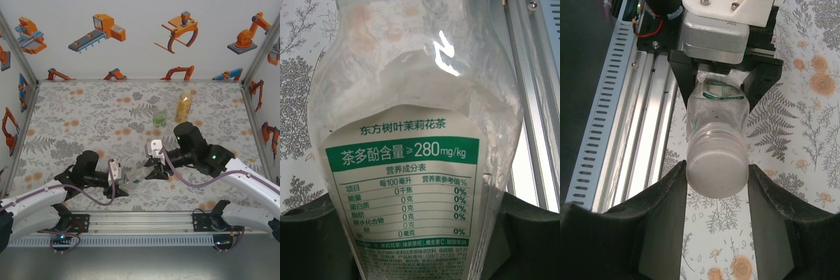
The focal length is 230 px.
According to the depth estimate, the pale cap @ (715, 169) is 5 inches from the camera.
